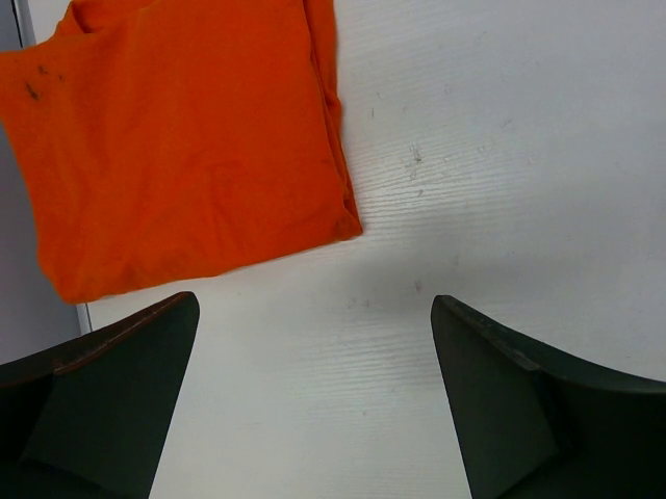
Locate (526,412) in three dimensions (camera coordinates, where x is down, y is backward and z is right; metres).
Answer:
(0.031, -0.081, 0.040)

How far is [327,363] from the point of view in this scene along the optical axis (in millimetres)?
301

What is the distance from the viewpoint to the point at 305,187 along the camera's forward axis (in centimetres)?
26.2

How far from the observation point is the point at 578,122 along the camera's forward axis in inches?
9.76

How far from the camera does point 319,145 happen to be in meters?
0.26

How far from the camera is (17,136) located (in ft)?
1.03

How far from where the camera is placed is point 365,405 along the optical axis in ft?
0.97

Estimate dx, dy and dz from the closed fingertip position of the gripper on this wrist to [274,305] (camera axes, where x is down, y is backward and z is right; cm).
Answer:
(2.0, -15.7, -3.6)

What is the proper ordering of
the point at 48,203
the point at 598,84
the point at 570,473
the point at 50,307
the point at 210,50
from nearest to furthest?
the point at 570,473 → the point at 598,84 → the point at 210,50 → the point at 48,203 → the point at 50,307

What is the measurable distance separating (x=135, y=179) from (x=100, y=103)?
0.202ft

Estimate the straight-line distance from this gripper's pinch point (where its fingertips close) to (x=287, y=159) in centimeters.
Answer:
14.3

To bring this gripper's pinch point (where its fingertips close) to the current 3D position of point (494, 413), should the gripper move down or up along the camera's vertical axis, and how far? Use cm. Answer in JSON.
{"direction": "down", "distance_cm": 2.0}

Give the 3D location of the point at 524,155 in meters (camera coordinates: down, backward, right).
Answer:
(-0.064, -0.257, 0.125)

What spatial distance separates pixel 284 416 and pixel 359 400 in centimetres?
6.1

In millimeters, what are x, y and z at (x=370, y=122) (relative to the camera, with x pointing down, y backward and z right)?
(-92, -278, 29)

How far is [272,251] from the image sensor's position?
275mm

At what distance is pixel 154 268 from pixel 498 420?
0.26 meters

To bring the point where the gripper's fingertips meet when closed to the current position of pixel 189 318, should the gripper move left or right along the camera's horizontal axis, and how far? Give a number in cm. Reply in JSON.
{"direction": "left", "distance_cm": 4.5}

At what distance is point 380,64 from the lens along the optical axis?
273 mm

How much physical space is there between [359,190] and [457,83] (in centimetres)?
9.4

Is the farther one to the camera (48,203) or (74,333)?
(74,333)

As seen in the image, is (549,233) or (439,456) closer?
(549,233)

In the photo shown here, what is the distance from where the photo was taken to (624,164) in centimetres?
24.4

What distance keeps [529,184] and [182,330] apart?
0.23 metres

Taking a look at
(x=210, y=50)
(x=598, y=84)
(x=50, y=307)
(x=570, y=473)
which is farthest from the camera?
(x=50, y=307)

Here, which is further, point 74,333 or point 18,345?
point 74,333

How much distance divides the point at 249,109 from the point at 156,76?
0.08 metres
